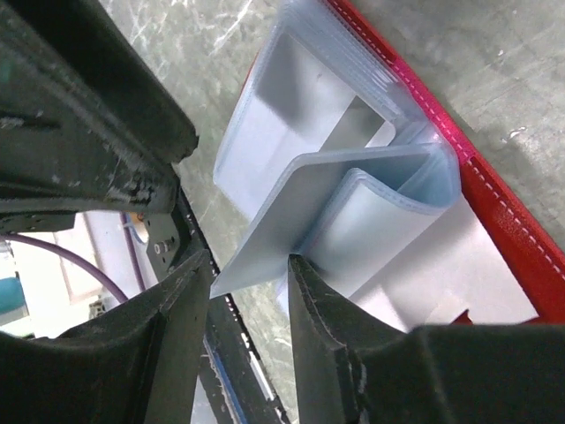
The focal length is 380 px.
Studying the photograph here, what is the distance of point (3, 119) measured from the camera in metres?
0.083

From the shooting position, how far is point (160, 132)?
13.1 cm

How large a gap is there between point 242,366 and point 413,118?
227 millimetres

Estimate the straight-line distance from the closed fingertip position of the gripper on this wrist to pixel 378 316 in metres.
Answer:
0.061

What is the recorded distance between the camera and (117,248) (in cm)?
51.6

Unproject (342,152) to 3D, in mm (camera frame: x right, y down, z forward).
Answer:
(16, -17, 108)

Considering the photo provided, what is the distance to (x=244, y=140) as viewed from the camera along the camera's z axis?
6.59 inches

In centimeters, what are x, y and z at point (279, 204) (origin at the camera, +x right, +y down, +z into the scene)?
(-0.1, -0.2, 11.1)

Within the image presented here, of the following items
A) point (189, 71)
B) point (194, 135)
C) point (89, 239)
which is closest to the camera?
point (194, 135)

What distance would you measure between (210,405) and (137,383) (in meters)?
0.318

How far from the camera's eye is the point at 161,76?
29.5cm

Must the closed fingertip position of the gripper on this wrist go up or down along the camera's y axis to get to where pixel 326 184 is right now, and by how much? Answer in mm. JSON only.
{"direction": "up", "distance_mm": 26}

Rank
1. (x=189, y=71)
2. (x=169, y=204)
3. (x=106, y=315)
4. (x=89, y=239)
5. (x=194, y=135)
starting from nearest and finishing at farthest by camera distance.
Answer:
(x=106, y=315)
(x=169, y=204)
(x=194, y=135)
(x=189, y=71)
(x=89, y=239)

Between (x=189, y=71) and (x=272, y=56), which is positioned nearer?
(x=272, y=56)

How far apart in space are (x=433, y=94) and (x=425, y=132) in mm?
13

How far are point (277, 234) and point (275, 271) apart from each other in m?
0.031

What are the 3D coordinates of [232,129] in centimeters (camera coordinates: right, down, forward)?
(-2.3, -3.7, 17.0)

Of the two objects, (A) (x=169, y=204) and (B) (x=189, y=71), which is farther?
(B) (x=189, y=71)

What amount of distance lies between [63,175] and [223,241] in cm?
17.6

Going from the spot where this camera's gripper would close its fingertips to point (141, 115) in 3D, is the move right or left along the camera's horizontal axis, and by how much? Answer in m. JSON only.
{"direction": "left", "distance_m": 0.034}

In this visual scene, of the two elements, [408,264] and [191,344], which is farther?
[408,264]

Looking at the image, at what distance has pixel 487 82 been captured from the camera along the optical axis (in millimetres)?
114

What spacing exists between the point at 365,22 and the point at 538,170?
0.076 m

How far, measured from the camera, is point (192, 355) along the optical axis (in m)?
0.111

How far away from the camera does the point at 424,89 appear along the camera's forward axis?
12.8 centimetres

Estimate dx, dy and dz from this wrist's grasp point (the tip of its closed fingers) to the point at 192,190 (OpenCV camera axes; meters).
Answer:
(-0.056, -0.035, 0.144)

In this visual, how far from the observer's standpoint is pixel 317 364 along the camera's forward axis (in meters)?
0.067
